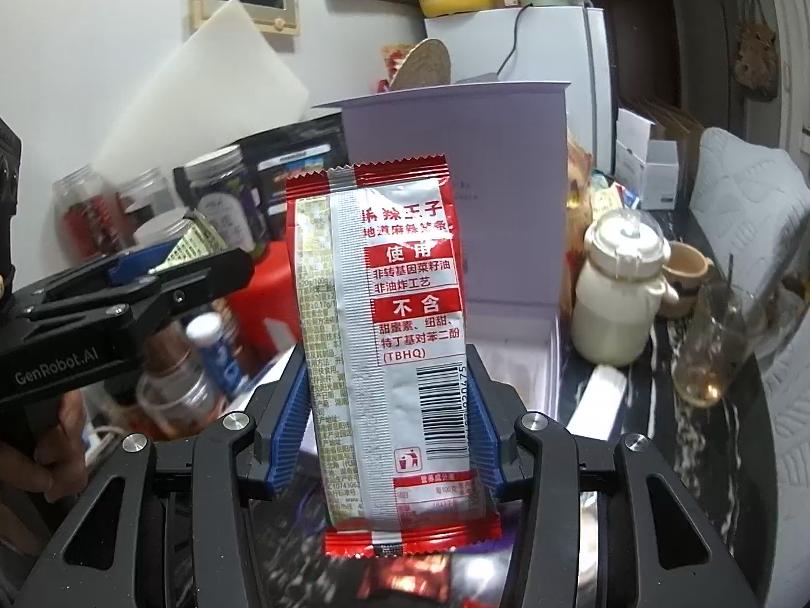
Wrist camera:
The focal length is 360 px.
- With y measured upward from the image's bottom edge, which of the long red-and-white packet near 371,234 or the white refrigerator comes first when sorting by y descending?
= the white refrigerator
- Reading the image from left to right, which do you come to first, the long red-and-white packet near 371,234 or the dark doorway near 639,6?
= the long red-and-white packet
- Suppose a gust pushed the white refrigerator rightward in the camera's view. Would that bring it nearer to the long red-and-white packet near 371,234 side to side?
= no
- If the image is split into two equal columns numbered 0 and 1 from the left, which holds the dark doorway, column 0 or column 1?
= column 1
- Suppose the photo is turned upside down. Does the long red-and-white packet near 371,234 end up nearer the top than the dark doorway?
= yes
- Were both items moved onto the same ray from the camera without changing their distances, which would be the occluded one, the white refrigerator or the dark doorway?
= the dark doorway
